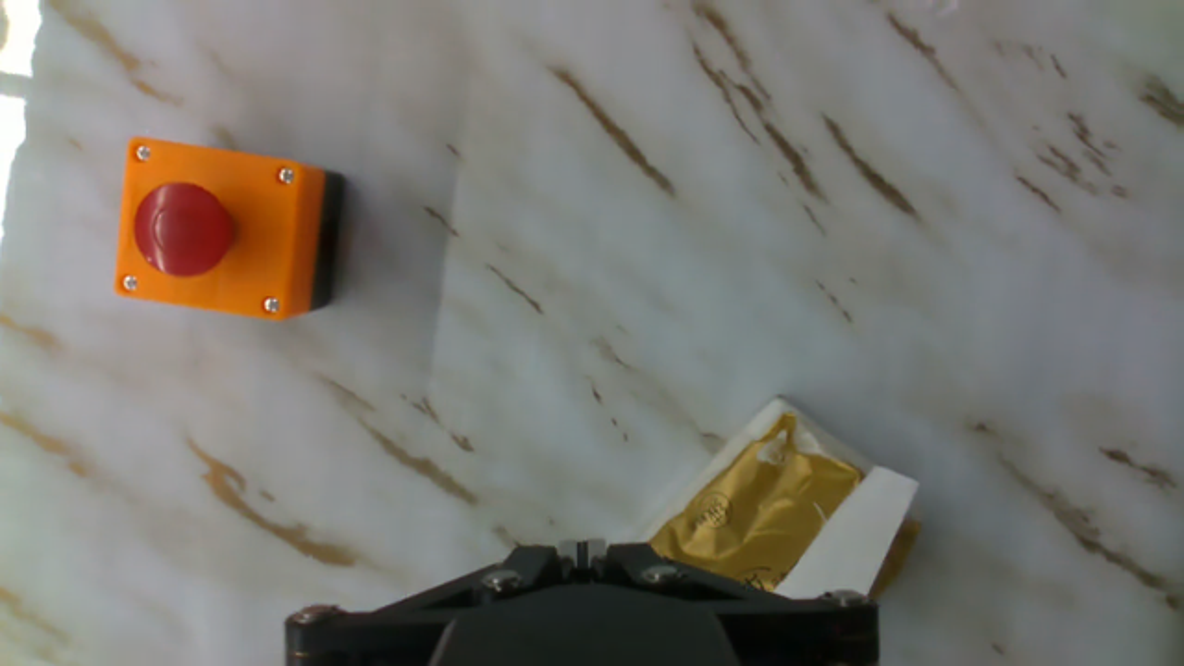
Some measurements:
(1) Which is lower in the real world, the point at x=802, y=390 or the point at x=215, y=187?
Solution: The point at x=802, y=390
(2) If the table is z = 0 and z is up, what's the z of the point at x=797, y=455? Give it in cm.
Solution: About 2.8 cm
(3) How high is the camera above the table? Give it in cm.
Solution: About 44.0 cm
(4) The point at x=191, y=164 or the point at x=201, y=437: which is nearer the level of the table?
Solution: The point at x=201, y=437
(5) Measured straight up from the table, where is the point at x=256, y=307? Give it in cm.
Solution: About 6.4 cm
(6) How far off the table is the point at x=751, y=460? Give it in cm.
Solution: About 2.8 cm
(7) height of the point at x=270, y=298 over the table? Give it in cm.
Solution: About 6.1 cm
